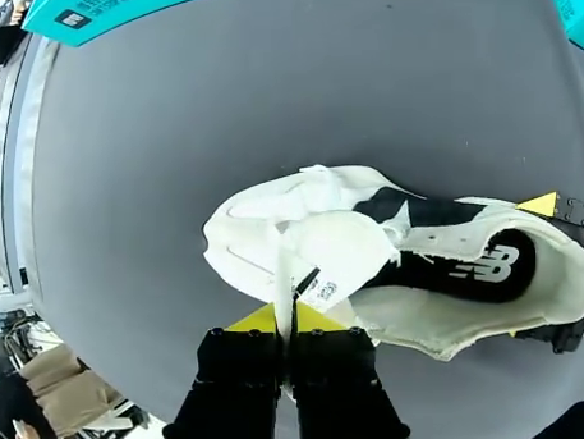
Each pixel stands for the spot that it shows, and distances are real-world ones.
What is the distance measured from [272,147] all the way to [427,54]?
0.547 feet

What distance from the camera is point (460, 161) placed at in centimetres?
19.1

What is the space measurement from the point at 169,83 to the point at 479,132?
12.56 inches

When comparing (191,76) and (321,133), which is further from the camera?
(191,76)

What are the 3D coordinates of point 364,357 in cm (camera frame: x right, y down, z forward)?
(2.3, 4.5, 7.7)

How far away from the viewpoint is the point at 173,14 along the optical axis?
0.243 meters

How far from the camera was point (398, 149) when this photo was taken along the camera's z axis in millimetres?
204

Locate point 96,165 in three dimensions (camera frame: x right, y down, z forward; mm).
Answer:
(-274, -70, 301)

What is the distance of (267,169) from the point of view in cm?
23.5

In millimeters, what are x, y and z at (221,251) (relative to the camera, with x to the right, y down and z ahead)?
(-51, 24, 192)

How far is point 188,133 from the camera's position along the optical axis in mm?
253

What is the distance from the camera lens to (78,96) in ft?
1.006

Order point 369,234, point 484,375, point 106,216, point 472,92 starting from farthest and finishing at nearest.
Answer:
point 106,216
point 484,375
point 472,92
point 369,234

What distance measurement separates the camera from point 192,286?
0.274 m

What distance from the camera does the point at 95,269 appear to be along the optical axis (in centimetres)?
32.8

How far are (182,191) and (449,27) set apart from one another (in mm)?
314

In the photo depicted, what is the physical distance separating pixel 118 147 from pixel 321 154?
25.7 cm

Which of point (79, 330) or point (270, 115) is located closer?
point (270, 115)

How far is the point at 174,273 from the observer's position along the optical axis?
27.9 centimetres

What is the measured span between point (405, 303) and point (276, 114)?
0.189m

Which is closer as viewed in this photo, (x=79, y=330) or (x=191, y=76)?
(x=191, y=76)

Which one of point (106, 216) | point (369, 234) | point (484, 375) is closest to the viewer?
point (369, 234)

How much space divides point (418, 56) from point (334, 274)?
20.0 centimetres
